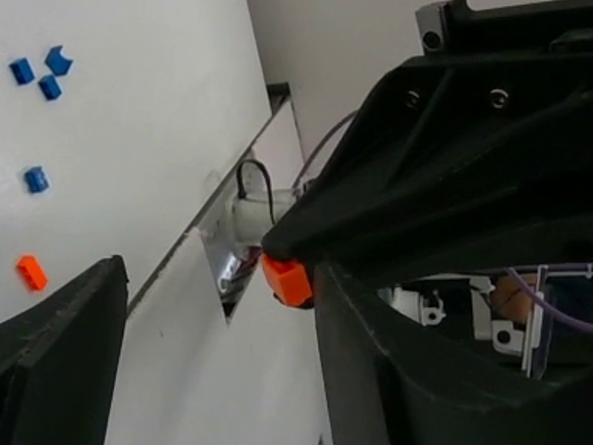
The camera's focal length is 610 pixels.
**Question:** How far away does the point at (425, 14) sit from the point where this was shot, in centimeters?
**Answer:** It's about 20 cm away.

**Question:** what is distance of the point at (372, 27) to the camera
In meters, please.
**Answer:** Roughly 0.88 m.

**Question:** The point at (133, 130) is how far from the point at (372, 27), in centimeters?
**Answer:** They're about 48 cm apart.

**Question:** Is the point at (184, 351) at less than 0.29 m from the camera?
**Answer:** No

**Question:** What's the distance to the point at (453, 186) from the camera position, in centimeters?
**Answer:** 16 cm or so.

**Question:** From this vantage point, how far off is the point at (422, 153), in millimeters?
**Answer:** Around 179 mm.

